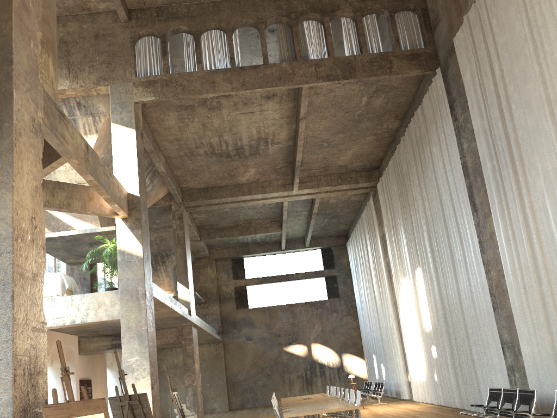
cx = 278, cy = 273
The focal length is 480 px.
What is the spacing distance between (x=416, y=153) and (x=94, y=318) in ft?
33.7

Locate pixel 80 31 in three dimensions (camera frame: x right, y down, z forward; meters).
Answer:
(-5.25, -6.41, 12.65)

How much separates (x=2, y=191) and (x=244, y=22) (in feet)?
34.3

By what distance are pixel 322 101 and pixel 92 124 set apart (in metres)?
6.59

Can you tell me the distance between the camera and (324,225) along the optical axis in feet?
86.5

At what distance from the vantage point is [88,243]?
1459 centimetres

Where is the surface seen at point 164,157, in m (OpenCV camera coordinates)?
(-3.94, -4.01, 16.54)

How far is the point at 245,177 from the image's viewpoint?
18984mm

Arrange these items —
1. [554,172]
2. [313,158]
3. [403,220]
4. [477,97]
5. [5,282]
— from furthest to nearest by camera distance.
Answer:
[313,158] → [403,220] → [477,97] → [554,172] → [5,282]

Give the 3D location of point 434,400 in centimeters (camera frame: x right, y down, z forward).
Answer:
(506, 411, 1553)

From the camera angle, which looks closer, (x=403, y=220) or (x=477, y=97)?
(x=477, y=97)

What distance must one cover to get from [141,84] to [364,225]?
43.6 feet

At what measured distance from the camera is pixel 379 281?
21.0 metres

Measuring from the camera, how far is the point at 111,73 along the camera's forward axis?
1239 centimetres

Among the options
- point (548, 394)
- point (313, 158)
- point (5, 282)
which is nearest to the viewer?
point (5, 282)

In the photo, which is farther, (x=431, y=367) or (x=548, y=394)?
(x=431, y=367)

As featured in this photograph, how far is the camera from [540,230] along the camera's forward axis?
8592 mm

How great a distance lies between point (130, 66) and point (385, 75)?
21.7 ft

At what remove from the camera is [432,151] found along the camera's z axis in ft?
43.3

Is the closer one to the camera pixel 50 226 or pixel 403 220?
pixel 50 226

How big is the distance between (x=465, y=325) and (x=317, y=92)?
25.1 feet

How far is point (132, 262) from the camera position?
11335 millimetres

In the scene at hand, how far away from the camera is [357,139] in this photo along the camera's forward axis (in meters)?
16.9
